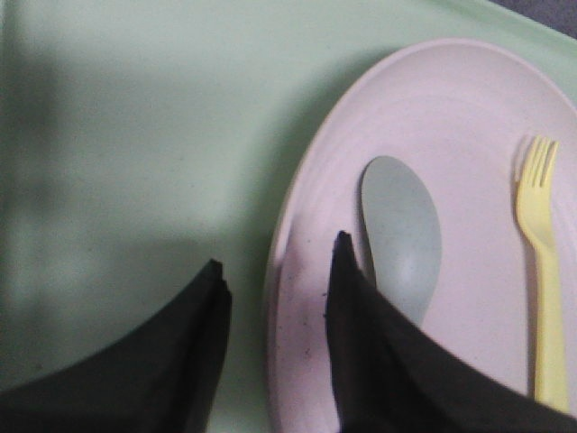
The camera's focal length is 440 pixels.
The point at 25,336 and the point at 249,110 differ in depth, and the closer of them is the point at 25,336.
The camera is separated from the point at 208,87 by 150 millimetres.
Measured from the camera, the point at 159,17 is 145 millimetres away.
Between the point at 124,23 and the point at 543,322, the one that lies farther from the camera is the point at 543,322.
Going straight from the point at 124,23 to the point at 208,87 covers 31 millimetres.
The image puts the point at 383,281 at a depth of 162 millimetres.
